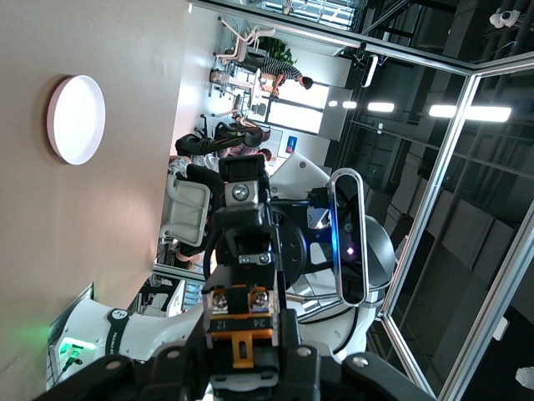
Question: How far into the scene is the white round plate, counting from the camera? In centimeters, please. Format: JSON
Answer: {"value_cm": 67.6}

